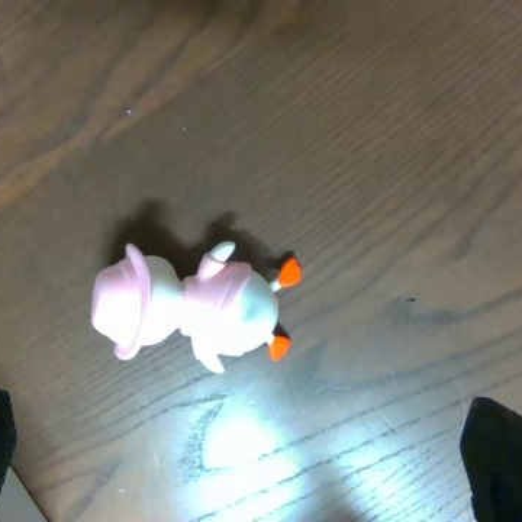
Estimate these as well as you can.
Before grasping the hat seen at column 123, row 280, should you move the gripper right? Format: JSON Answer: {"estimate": false}
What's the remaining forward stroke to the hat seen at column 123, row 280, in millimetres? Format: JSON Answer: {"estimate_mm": 155}
